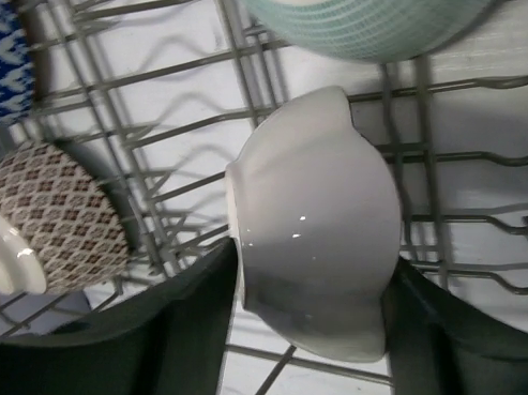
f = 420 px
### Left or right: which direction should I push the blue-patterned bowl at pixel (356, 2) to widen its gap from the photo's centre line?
right

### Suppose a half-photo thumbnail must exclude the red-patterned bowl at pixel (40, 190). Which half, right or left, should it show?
right

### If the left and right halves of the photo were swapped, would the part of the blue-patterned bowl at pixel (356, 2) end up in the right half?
no

